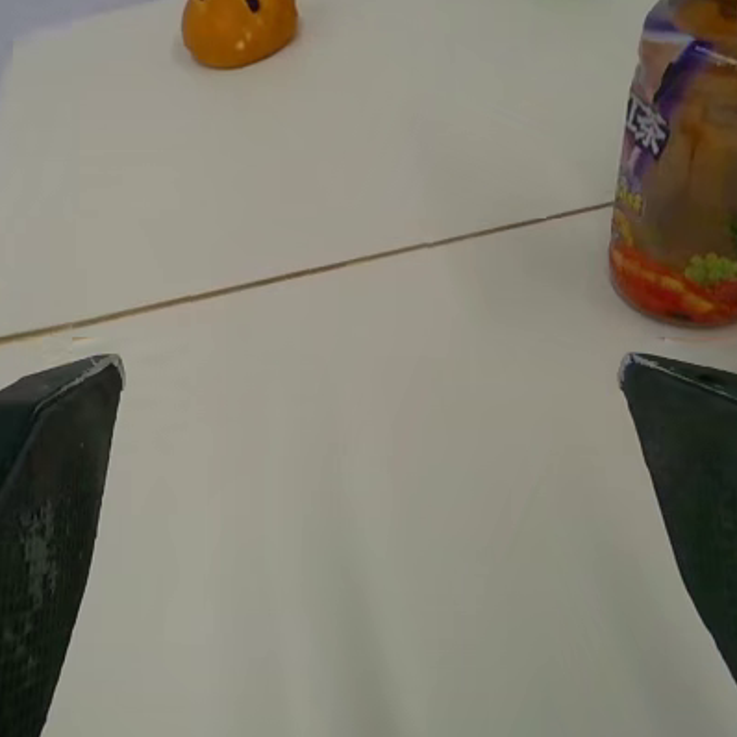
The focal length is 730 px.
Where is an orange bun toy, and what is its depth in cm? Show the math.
Position in the image: (237, 19)
Endpoints: (184, 39), (294, 1)
Size in the image = sqrt((294 - 184)**2 + (39 - 1)**2) = 116 px
Physical size ~ 8.1 cm
Depth = focal length * physical size / size in the image = 730 * 8.1 / 116 = 51.0 cm
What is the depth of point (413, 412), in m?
0.274
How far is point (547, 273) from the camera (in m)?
0.313
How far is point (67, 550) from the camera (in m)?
0.078
